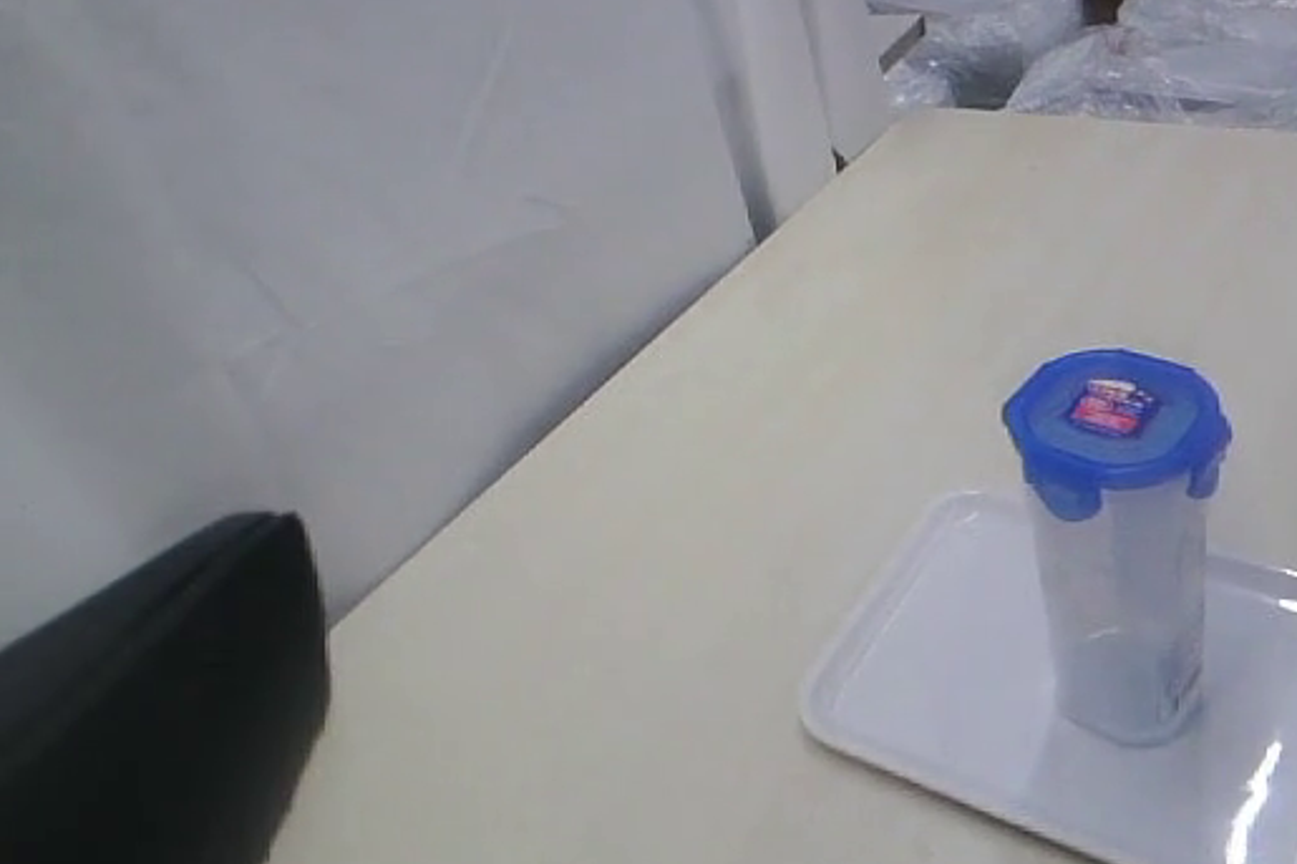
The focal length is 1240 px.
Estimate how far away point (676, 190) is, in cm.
100.8
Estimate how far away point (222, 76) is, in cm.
67.5
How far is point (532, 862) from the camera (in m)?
0.608
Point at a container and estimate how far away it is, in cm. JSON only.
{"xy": [1119, 432], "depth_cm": 51.3}
